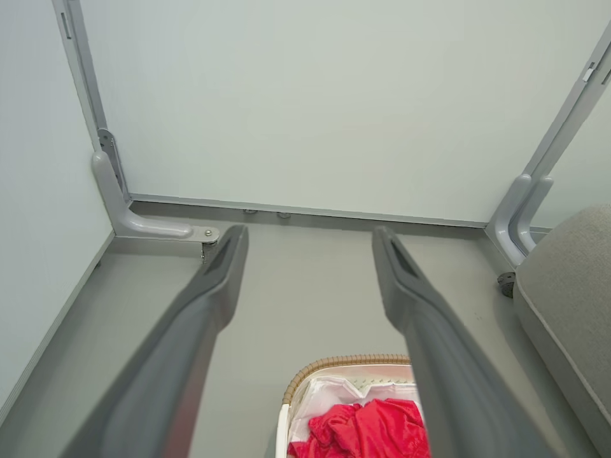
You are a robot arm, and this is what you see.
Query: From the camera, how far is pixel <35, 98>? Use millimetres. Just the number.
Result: 429
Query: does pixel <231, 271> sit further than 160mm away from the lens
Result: No
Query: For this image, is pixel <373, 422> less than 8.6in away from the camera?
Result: No
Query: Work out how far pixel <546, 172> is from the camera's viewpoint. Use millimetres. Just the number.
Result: 798
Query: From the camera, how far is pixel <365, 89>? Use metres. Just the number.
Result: 0.667
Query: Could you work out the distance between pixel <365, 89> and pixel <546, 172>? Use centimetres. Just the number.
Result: 53.9
